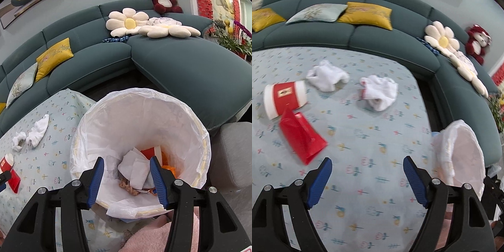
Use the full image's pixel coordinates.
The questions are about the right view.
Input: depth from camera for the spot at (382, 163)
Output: Around 20.1 cm
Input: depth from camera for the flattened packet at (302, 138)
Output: Around 14.0 cm
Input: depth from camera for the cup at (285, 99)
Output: Around 16.6 cm
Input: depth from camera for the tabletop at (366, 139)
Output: Around 21.3 cm
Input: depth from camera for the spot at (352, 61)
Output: Around 31.8 cm
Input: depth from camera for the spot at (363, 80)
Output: Around 27.1 cm
